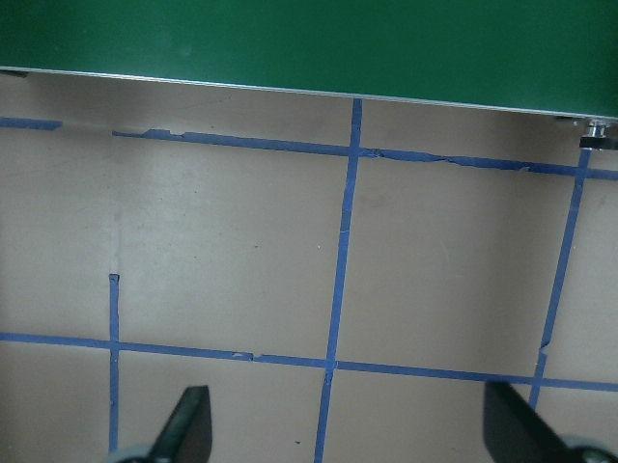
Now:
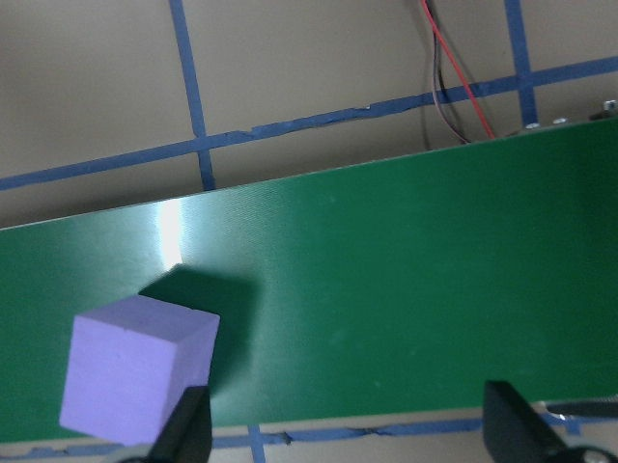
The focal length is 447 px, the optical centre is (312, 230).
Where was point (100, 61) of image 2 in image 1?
out of view
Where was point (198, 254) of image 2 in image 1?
out of view
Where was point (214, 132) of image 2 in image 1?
out of view
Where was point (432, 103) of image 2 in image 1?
out of view
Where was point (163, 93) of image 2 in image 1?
out of view
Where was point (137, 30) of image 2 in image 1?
out of view
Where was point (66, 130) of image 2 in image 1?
out of view
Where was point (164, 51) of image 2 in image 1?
out of view
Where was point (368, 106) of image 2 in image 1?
out of view
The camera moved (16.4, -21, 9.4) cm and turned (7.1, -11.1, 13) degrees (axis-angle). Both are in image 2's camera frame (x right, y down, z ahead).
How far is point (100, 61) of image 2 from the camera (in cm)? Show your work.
In image 1: out of view, so can't triangulate
Depth by eye ≈ 35.3 cm
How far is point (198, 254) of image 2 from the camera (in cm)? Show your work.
In image 1: out of view, so can't triangulate
Depth by eye ≈ 28.0 cm
